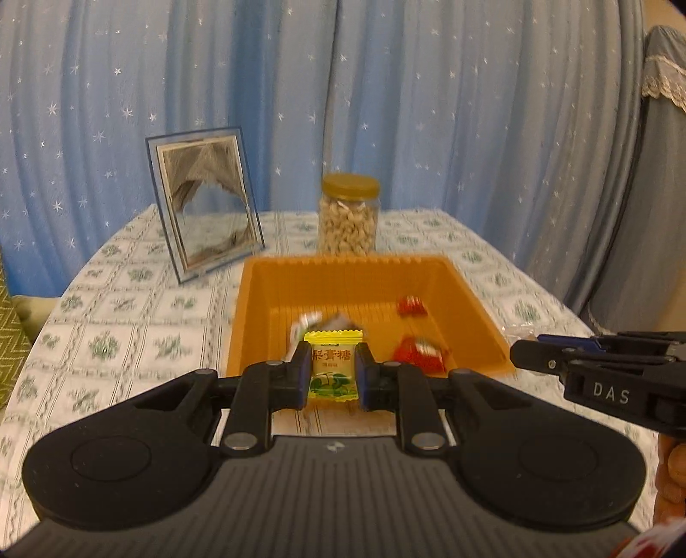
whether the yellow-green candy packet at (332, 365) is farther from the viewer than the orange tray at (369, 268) no
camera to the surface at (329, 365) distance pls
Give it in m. That's 0.142 meters.
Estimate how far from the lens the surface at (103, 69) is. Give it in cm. Maybe 48.8 centimeters.
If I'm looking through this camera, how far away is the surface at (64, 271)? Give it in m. Maybe 0.713 meters.
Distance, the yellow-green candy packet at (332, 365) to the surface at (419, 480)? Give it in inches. Somewhere around 3.7 inches.
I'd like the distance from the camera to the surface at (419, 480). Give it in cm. 4.8 centimeters, roughly.
